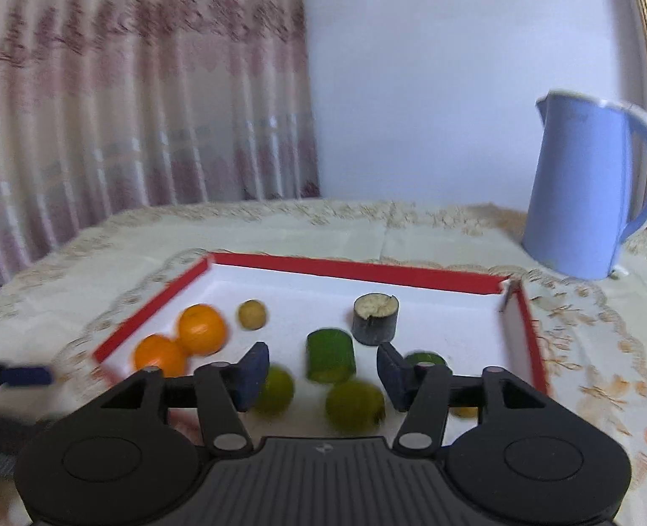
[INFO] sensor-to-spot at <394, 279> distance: 11.1 inches
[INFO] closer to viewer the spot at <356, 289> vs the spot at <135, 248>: the spot at <356, 289>
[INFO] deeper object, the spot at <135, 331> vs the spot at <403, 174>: the spot at <403, 174>
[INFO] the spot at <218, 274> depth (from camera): 13.3 inches
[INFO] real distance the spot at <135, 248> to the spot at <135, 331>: 11.3 inches
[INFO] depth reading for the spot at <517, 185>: 33.0 inches
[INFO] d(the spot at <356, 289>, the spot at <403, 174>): 34.9 inches
